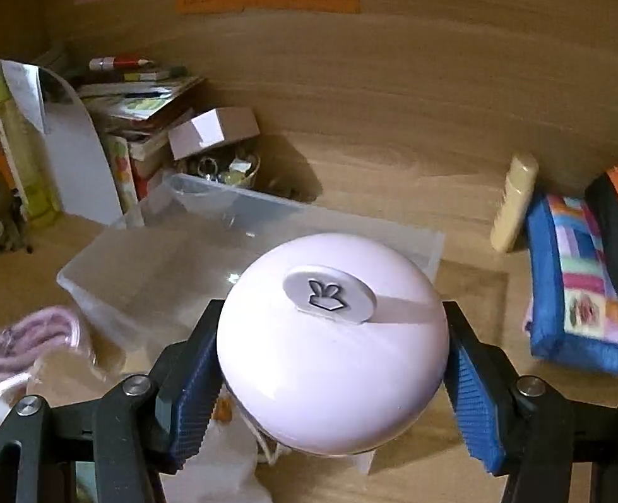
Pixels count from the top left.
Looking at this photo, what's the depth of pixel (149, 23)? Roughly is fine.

approx. 37 cm

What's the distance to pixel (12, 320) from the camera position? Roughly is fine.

approx. 31 cm

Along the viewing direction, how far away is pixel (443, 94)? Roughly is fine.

approx. 33 cm

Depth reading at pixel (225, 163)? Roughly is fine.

approx. 39 cm

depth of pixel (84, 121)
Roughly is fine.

approx. 33 cm

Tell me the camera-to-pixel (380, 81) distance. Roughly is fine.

approx. 34 cm

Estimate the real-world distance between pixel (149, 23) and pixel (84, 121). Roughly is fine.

approx. 15 cm

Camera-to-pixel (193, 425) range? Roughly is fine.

approx. 8 cm

